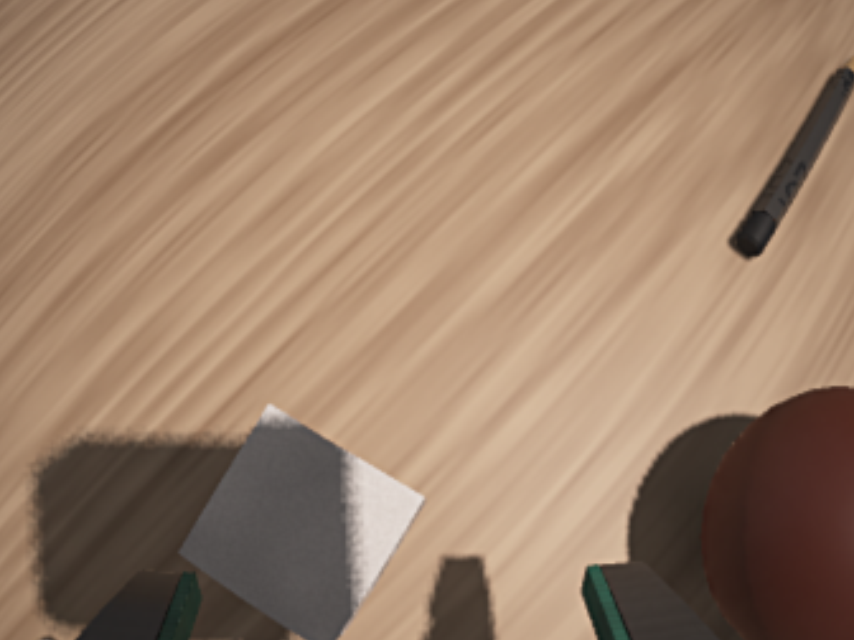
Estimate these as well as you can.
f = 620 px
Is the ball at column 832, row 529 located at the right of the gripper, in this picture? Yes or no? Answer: yes
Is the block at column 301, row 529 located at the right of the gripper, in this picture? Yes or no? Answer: no
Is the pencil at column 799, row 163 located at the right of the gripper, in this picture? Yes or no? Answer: yes
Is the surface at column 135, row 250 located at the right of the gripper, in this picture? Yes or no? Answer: no
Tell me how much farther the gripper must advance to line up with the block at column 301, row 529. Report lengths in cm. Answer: 2.4 cm
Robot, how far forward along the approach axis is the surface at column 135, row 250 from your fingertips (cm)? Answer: 9.5 cm
